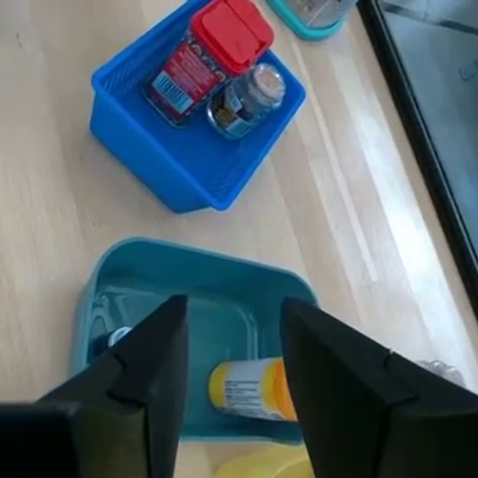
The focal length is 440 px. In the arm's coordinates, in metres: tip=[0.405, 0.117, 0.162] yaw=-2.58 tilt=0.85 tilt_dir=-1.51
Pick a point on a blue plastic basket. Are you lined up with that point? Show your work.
Blue plastic basket: pixel (214, 164)
Going straight down, the gripper lands at: (68, 369)
Gap right in the image ≈ 0.097 m
Gap up in the image ≈ 0.163 m
Image right, in the arm's axes = (cos(yaw), sin(yaw)) = (cos(-2.58), sin(-2.58)) = (-0.846, -0.533)
Image up, in the arm's axes = (-sin(yaw), cos(yaw)) = (0.533, -0.846)
Move = gap right × image right + gap up × image up = 0.097 × (-0.846, -0.533) + 0.163 × (0.533, -0.846) = (0.005, -0.190) m
New position = tip + move = (0.405, 0.117) + (0.005, -0.190) = (0.410, -0.073) m
Length of the move = √(0.005² + (-0.190)²) = 0.190 m
Lined up (within 0.02 m)? 0.190 ≥ 0.02, so no
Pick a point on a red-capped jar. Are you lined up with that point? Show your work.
Red-capped jar: pixel (228, 39)
Going straight down, the gripper lands at: (68, 369)
Gap right in the image ≈ 0.059 m
Gap up in the image ≈ 0.201 m
Image right, in the arm's axes = (cos(yaw), sin(yaw)) = (cos(-2.58), sin(-2.58)) = (-0.846, -0.533)
Image up, in the arm's axes = (-sin(yaw), cos(yaw)) = (0.533, -0.846)
Move = gap right × image right + gap up × image up = 0.059 × (-0.846, -0.533) + 0.201 × (0.533, -0.846) = (0.057, -0.201) m
New position = tip + move = (0.405, 0.117) + (0.057, -0.201) = (0.462, -0.084) m
Length of the move = √(0.057² + (-0.201)²) = 0.209 m
Lined up (within 0.02 m)? 0.209 ≥ 0.02, so no
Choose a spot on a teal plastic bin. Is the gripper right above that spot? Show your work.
Teal plastic bin: pixel (236, 289)
Going straight down, the gripper lands at: (68, 369)
Gap right in the image ≈ 0.103 m
Gap up in the image ≈ 0.056 m
Image right, in the arm's axes = (cos(yaw), sin(yaw)) = (cos(-2.58), sin(-2.58)) = (-0.846, -0.533)
Image up, in the arm's axes = (-sin(yaw), cos(yaw)) = (0.533, -0.846)
Move = gap right × image right + gap up × image up = 0.103 × (-0.846, -0.533) + 0.056 × (0.533, -0.846) = (-0.057, -0.102) m
New position = tip + move = (0.405, 0.117) + (-0.057, -0.102) = (0.348, 0.015) m
Length of the move = √((-0.057)² + (-0.102)²) = 0.117 m
Lined up (within 0.02 m)? 0.117 ≥ 0.02, so no
